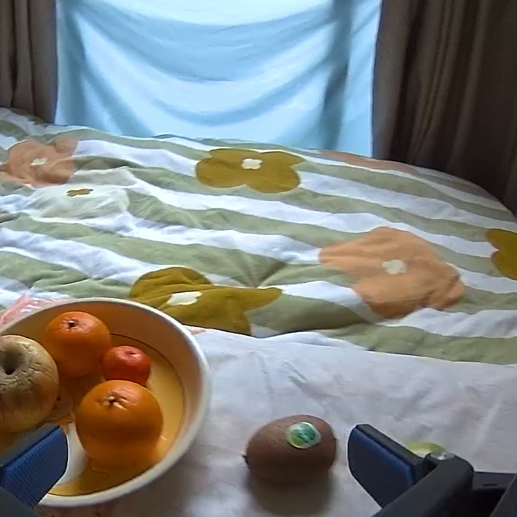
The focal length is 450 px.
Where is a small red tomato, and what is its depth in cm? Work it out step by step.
Position in the image: (129, 363)
Edge pixels: (101, 360), (150, 367)
Span in the image = √((150 − 101)² + (367 − 360)²) = 49 px
True span ≈ 3.8 cm
Distance = focal length × true span ÷ span in the image = 450 × 3.8 ÷ 49 = 34.9 cm
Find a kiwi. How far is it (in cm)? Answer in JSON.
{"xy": [294, 448], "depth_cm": 28.6}
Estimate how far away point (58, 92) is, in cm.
148.0
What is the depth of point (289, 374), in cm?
37.7
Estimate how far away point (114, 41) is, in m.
1.33
